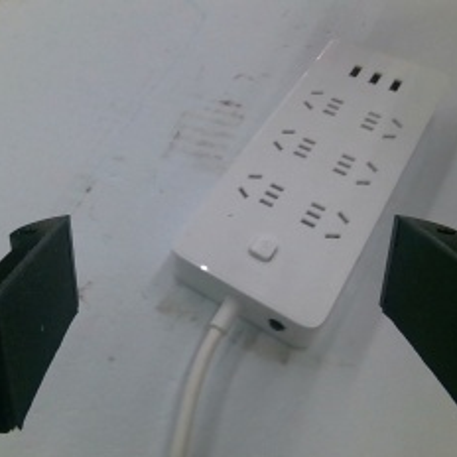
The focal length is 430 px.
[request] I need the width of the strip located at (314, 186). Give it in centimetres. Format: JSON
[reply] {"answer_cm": 8.5}
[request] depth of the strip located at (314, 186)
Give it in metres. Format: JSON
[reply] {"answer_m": 0.242}
